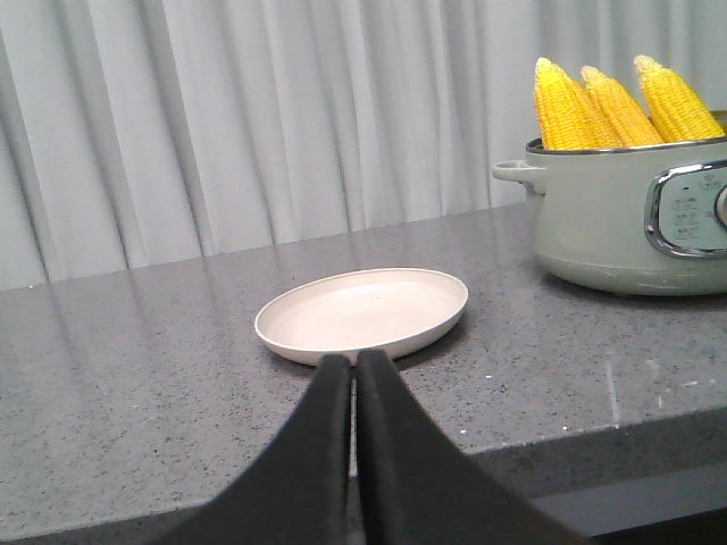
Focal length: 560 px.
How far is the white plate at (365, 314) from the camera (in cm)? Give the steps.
True span: about 18.9 cm
Opposite edges: (254, 327), (463, 304)
Apparent span = sqrt((463 - 254)^2 + (327 - 304)^2) = 210 px
Distance from the camera = focal length * true span / apparent span = 560 * 18.9 / 210 = 50.4 cm
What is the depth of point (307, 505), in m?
0.065
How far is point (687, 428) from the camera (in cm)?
33.8
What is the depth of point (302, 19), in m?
0.875
